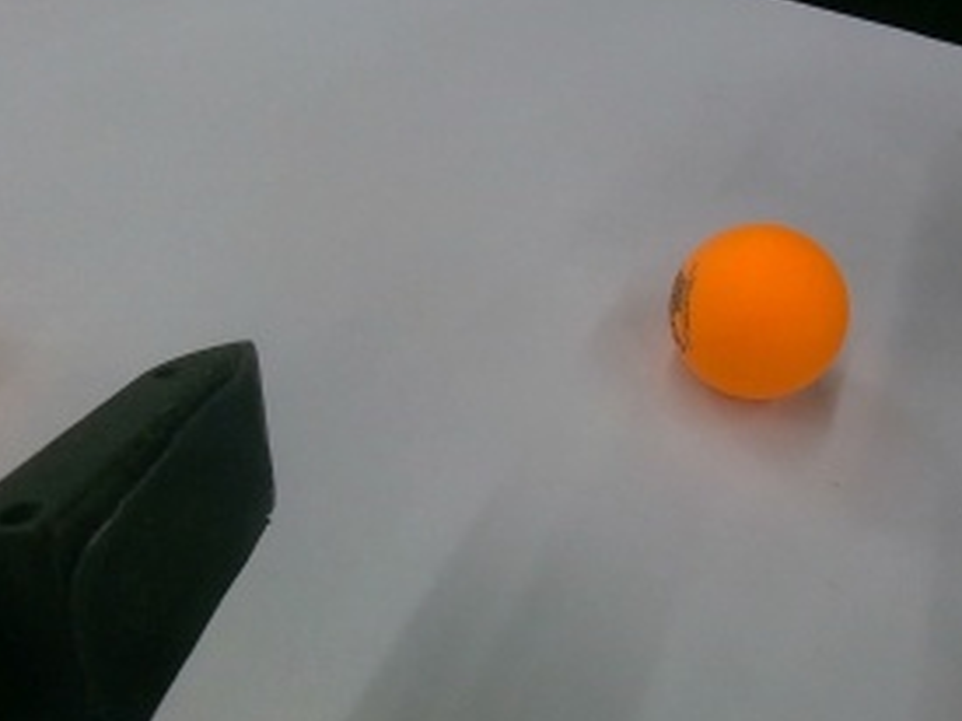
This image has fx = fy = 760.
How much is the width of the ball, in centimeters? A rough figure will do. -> 4 centimeters
